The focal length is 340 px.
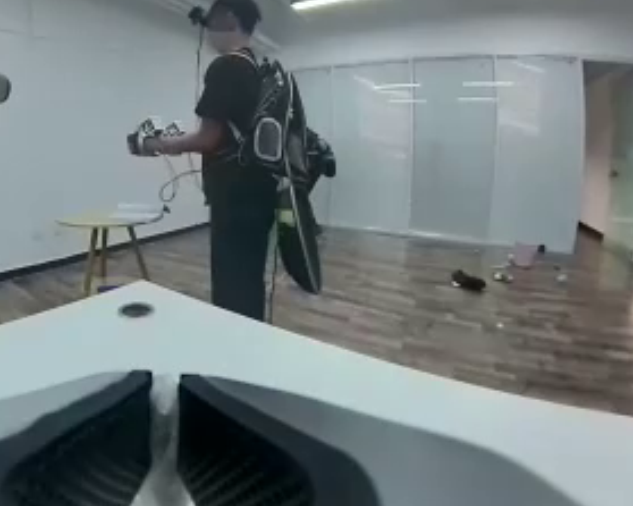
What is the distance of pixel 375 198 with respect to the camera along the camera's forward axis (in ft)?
15.022

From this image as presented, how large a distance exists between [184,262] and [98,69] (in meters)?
1.913

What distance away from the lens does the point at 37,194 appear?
78.44 inches

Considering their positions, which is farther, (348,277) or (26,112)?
(348,277)

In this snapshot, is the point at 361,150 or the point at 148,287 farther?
the point at 361,150

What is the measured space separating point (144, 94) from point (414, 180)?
3.261m

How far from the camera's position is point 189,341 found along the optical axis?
441 millimetres

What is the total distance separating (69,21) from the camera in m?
1.917

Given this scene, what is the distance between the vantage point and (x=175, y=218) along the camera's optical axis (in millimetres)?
3610

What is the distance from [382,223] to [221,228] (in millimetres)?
3599

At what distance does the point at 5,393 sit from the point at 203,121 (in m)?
1.035

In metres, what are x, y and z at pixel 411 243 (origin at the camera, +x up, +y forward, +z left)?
(0.094, 4.133, -1.068)

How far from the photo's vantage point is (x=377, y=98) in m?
4.302

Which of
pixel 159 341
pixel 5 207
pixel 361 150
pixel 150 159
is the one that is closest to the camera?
pixel 159 341

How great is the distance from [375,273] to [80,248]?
2.545 m

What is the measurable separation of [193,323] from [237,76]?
0.922 meters

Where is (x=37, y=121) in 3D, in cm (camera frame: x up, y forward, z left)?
(100.2, 186.9, 200.8)

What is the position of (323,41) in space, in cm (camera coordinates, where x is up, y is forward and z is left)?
(275.4, 429.3, -26.0)

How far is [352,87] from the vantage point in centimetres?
434.9

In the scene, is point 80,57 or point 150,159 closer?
point 80,57

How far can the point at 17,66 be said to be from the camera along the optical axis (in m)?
1.610

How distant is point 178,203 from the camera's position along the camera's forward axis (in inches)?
141.93

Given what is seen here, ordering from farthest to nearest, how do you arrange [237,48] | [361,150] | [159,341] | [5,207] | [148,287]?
[361,150] > [5,207] > [237,48] > [148,287] > [159,341]
